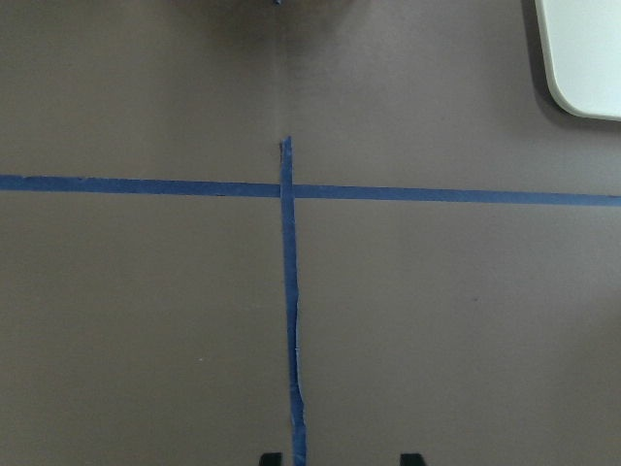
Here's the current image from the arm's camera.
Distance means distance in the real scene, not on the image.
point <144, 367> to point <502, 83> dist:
362 mm
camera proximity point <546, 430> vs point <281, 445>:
Point <281, 445>
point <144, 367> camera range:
281 mm
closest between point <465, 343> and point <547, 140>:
Point <465, 343>
